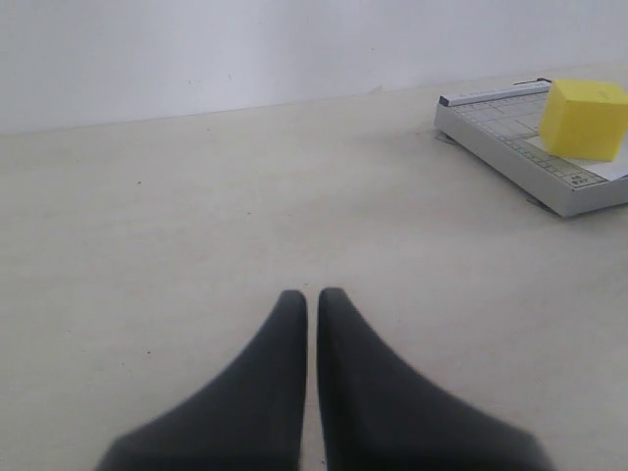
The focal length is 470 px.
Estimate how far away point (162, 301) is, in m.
0.364
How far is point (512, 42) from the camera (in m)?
0.758
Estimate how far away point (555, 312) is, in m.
0.361
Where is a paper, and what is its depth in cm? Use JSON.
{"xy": [611, 171], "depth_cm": 46.0}
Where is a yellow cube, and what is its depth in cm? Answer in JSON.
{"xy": [585, 115], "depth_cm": 45.5}
